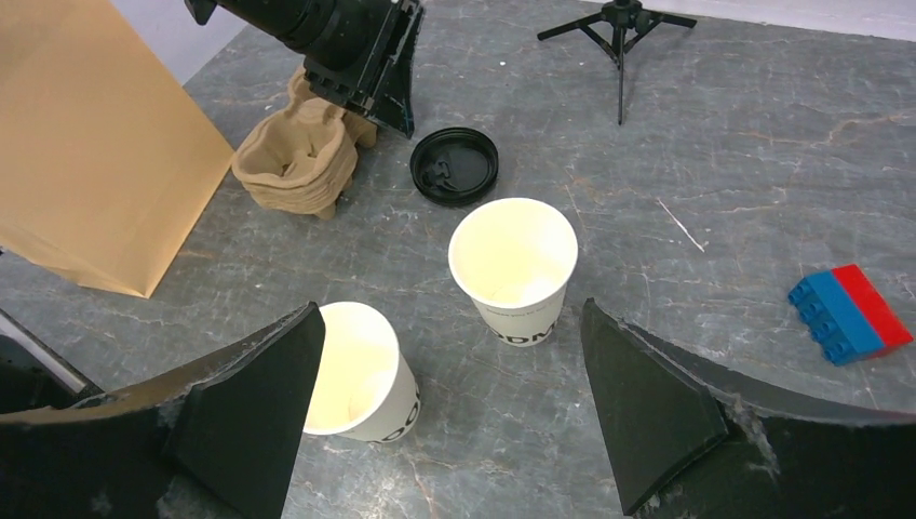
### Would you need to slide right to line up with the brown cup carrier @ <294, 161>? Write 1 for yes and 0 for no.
0

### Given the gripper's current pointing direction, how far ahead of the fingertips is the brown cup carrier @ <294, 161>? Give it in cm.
Something like 32.7 cm.

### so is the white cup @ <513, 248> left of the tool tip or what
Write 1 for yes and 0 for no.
0

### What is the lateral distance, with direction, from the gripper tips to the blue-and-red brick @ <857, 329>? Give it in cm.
I'd say 28.7 cm to the right.

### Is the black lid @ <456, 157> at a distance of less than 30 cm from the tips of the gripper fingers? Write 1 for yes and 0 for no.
0

